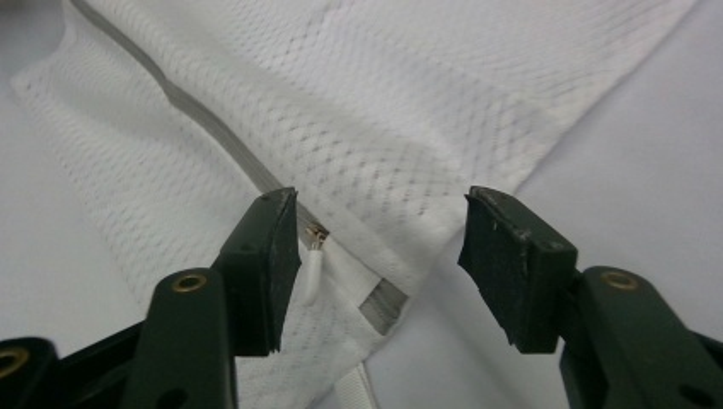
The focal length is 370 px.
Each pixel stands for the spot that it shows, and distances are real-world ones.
(1) Straight-line distance, the spot at (532,345) to the spot at (624,87)?
Solution: 0.123 m
(2) The spot at (329,70) — depth?
Solution: 0.186 m
(3) So how far away from us is the spot at (202,135) in this picture?
Solution: 0.182 m
